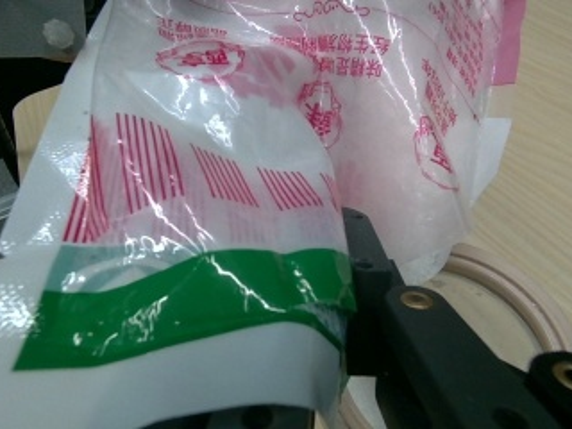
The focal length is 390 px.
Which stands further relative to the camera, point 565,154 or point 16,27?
point 565,154

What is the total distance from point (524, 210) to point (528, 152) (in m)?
0.06

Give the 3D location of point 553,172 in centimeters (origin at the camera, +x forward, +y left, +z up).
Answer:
(26.5, -18.7, 2.9)

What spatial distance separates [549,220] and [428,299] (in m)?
0.22

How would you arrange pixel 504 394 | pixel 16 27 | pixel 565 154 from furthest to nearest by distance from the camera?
pixel 565 154 > pixel 16 27 > pixel 504 394

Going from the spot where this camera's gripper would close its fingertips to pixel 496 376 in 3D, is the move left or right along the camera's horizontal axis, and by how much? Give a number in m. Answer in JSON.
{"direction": "right", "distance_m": 0.018}

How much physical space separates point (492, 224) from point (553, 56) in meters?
0.22

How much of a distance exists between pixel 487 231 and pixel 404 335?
0.21 metres

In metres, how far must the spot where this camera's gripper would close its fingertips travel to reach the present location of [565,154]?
0.26

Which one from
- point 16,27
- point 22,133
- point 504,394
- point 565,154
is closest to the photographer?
point 504,394

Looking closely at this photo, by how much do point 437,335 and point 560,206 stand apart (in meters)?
0.24

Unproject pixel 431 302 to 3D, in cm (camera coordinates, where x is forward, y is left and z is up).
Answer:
(7.2, -2.7, -1.7)

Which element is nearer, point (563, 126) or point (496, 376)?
point (496, 376)

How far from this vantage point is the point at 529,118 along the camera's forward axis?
0.30 meters

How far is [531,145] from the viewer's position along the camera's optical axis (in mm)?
284

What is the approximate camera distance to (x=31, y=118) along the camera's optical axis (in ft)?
1.27

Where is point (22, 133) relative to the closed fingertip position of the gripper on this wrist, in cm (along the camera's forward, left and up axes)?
(26.1, 26.2, 8.4)

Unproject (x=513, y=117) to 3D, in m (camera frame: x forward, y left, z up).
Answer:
(0.305, -0.183, 0.078)

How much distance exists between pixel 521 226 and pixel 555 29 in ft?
0.88

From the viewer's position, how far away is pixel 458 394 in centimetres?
5.1

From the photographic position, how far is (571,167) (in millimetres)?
266

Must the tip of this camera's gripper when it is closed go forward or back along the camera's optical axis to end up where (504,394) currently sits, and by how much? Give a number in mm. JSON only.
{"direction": "back", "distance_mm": 61}

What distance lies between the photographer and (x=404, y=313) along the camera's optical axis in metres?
0.07

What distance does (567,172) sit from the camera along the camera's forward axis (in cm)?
26.4

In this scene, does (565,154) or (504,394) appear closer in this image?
(504,394)

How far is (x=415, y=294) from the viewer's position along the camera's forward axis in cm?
7.4

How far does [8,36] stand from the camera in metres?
0.08
